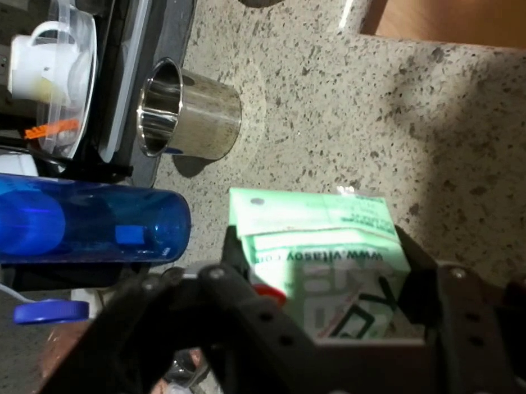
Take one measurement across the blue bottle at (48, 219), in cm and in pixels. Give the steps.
Real span ≈ 8.4 cm
Opposite edges: (44, 262), (52, 179)
Apparent span = √((52 − 44)² + (262 − 179)²) = 83 px
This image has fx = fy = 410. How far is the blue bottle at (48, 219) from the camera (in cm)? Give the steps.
Depth = focal length × real span ÷ apparent span = 410 × 8.4 ÷ 83 = 41.5 cm
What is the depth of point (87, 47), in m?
0.560
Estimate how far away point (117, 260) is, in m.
0.459
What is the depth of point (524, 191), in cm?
22.4
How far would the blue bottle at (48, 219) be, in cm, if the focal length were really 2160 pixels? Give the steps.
Depth = focal length × real span ÷ apparent span = 2160 × 8.4 ÷ 83 = 218.6 cm
